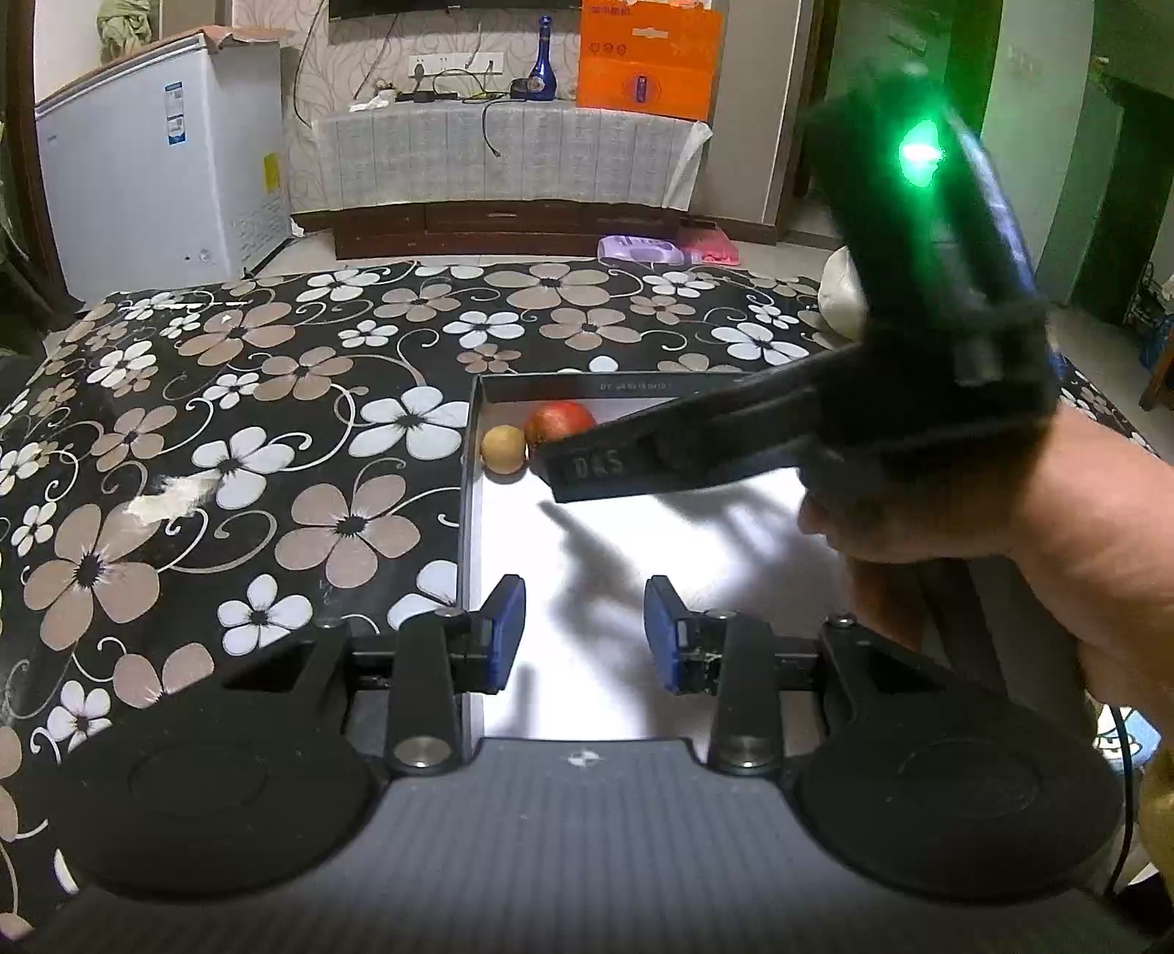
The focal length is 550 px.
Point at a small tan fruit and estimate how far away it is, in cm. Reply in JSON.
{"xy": [503, 445], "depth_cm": 25.5}
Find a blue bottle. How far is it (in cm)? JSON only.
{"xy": [544, 87], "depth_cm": 151.5}
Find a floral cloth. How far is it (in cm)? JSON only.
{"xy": [234, 465], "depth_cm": 25.7}
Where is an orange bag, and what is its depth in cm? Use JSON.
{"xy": [646, 57], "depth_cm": 127.7}
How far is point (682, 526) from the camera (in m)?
0.250
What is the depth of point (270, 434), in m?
0.280
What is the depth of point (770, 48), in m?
1.530
